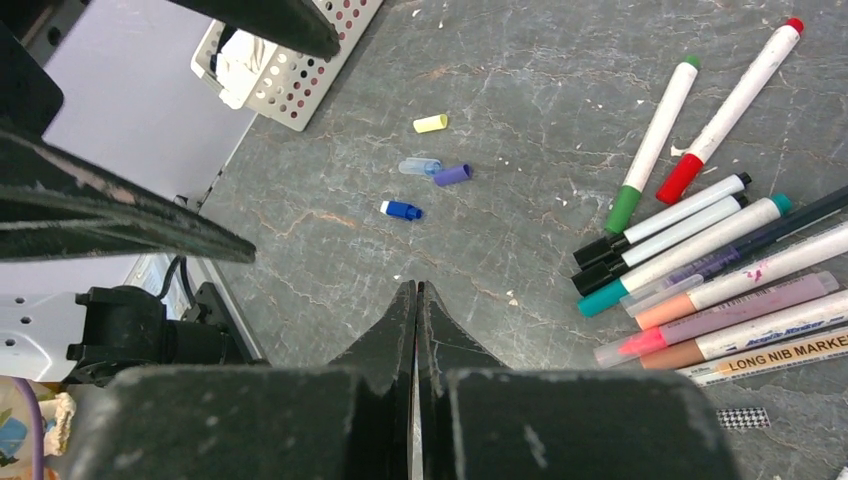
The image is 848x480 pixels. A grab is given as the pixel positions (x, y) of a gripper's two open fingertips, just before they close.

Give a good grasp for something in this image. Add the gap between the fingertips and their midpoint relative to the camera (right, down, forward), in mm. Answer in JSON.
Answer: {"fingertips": [[398, 231], [409, 194]], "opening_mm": 35, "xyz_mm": [-16, -25, 385]}

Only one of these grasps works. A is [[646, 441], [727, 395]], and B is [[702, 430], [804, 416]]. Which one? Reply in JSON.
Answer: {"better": "B", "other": "slips"}

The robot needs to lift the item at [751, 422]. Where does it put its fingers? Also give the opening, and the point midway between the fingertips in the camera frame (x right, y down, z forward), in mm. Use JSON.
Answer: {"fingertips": [[702, 440], [795, 394]], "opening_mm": 48, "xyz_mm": [163, 89, 215]}

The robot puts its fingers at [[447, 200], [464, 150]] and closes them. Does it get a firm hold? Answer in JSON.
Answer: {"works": true}

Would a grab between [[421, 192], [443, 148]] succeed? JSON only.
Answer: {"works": true}

